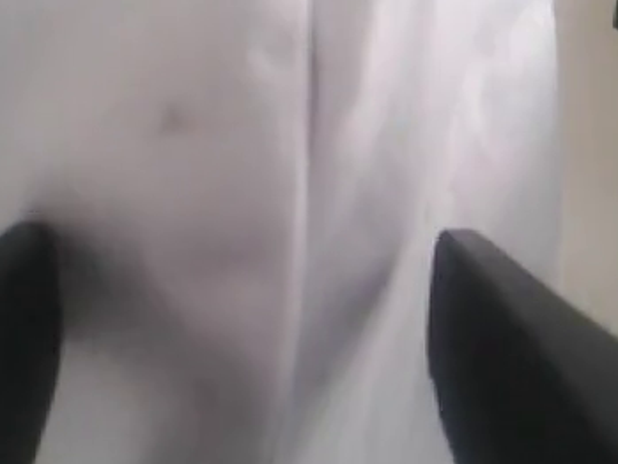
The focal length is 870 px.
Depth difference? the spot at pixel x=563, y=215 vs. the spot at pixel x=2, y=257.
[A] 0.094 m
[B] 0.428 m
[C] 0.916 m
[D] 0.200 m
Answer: D
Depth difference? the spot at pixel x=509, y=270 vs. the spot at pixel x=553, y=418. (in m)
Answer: 0.024 m
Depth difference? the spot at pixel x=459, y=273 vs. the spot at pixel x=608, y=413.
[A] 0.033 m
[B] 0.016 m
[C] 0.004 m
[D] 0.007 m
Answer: A
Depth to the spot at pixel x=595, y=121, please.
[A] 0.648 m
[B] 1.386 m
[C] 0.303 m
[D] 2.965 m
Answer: C
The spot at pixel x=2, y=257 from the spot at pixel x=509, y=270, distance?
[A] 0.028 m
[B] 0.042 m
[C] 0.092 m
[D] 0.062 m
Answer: D
